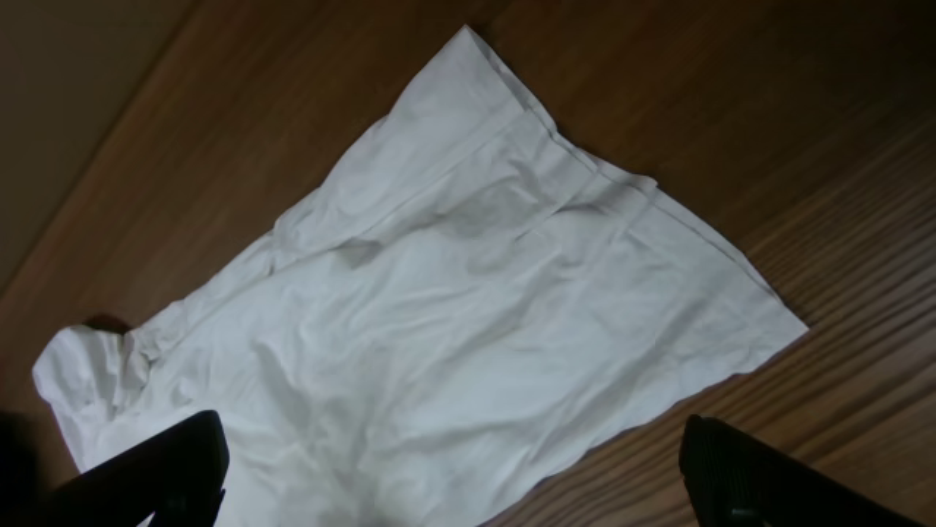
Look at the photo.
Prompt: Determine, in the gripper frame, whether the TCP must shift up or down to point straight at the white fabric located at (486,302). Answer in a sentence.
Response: In gripper coordinates, pointing straight at the white fabric located at (486,302) requires the gripper to move down.

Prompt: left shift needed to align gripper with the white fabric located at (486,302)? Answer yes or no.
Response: no

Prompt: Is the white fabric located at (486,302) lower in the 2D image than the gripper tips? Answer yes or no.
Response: No.

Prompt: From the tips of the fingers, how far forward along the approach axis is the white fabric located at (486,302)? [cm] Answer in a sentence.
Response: The remaining forward travel before the fingers are even with the white fabric located at (486,302) is 27.5 cm.

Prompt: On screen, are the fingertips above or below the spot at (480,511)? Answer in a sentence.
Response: In the picture, the fingertips are above the spot at (480,511).

